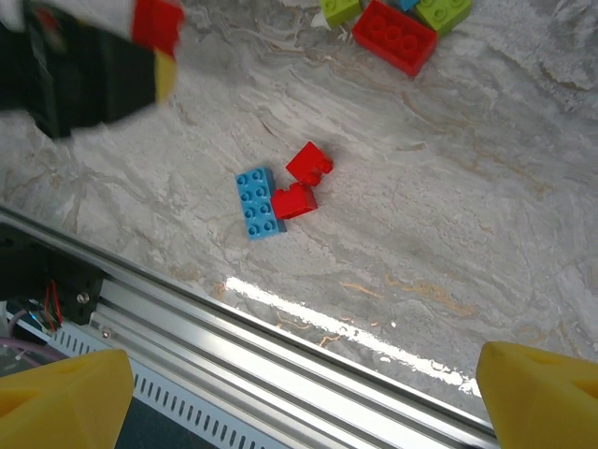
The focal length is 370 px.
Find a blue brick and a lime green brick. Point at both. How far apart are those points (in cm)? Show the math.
Blue brick: pixel (256, 187), depth ≈ 34.1 cm
Lime green brick: pixel (443, 14), depth ≈ 28.3 cm
Difference in the image plane ≈ 20.1 cm
Depth difference = 34.1 - 28.3 = 5.8 cm
Straight-line distance = √(difference in the image plane² + depth difference²) = √(20.1² + 5.8²) = 20.9 cm
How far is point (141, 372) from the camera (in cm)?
40.8
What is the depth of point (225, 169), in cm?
37.3
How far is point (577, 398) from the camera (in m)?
0.063
